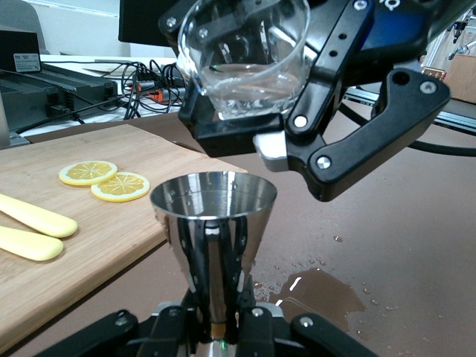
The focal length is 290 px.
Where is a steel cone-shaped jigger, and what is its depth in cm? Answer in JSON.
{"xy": [232, 224], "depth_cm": 8.8}
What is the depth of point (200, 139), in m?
0.14
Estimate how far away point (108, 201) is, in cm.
28.7
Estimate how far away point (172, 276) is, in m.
0.24
